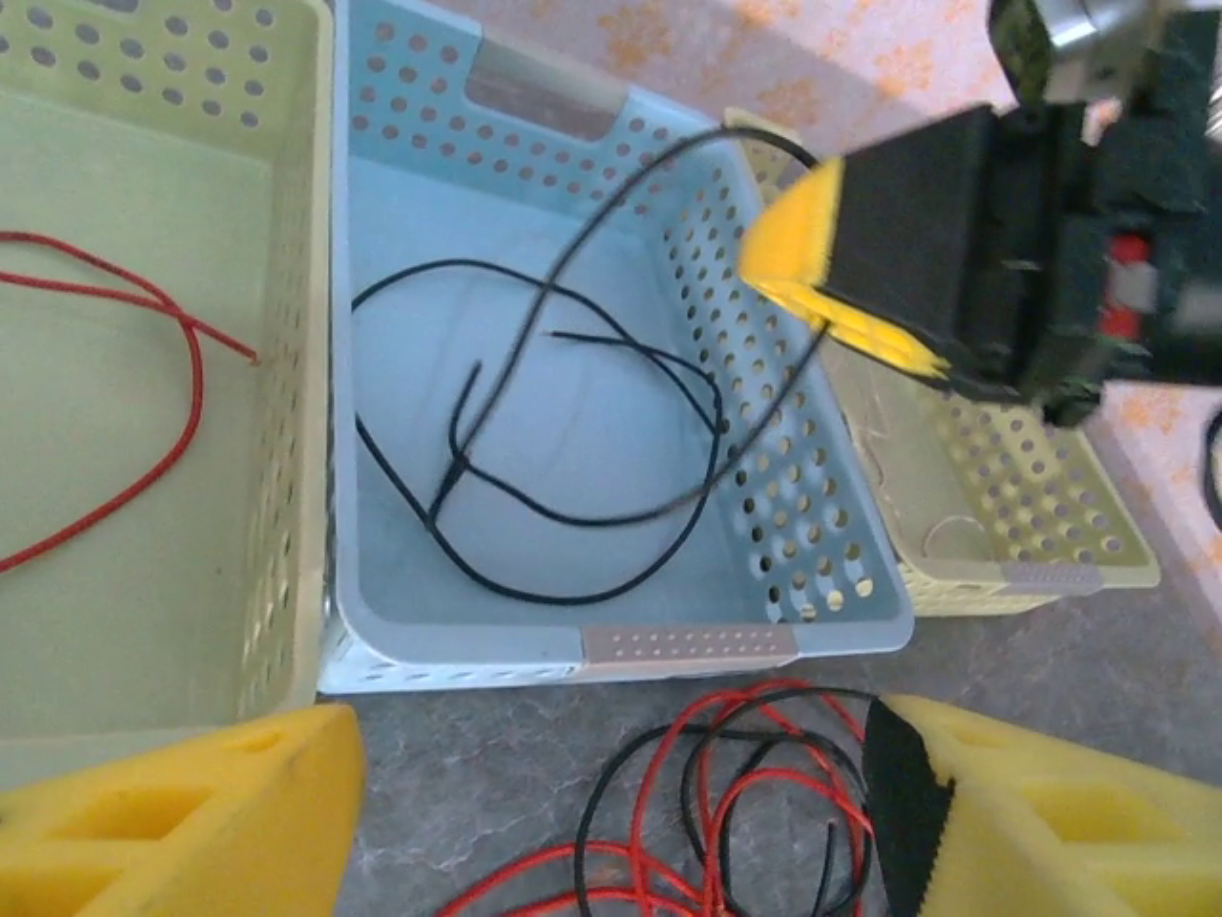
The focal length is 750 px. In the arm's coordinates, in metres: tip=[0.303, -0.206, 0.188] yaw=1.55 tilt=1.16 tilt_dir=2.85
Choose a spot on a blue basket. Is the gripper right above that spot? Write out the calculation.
Blue basket: pixel (485, 144)
Going straight down, the gripper lands at: (307, 891)
Error right in the picture ≈ 0.006 m
Error up in the picture ≈ 0.332 m
Picture right, in the arm's axes = (cos(yaw), sin(yaw)) = (cos(1.55), sin(1.55)) = (0.021, 1.000)
Picture up, in the arm's axes = (-sin(yaw), cos(yaw)) = (-1.000, 0.021)
Move = error right * picture right + error up * picture up = 0.006 * (0.021, 1.000) + 0.332 * (-1.000, 0.021) = (-0.332, 0.013) m
Target = tip + move = (0.303, -0.206) + (-0.332, 0.013) = (-0.029, -0.193) m
Length of the move = sqrt((-0.332)^2 + 0.013^2) = 0.332 m
Lined up (within 0.02 m)? 0.332 >= 0.02, so no
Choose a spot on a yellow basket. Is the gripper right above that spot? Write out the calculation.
Yellow basket: pixel (167, 123)
Going straight down, the gripper lands at: (307, 891)
Error right in the picture ≈ -0.126 m
Error up in the picture ≈ 0.280 m
Picture right, in the arm's axes = (cos(yaw), sin(yaw)) = (cos(1.55), sin(1.55)) = (0.021, 1.000)
Picture up, in the arm's axes = (-sin(yaw), cos(yaw)) = (-1.000, 0.021)
Move = error right * picture right + error up * picture up = -0.126 * (0.021, 1.000) + 0.280 * (-1.000, 0.021) = (-0.283, -0.120) m
Target = tip + move = (0.303, -0.206) + (-0.283, -0.120) = (0.020, -0.326) m
Length of the move = sqrt((-0.283)^2 + (-0.120)^2) = 0.307 m
Lined up (within 0.02 m)? 0.307 >= 0.02, so no
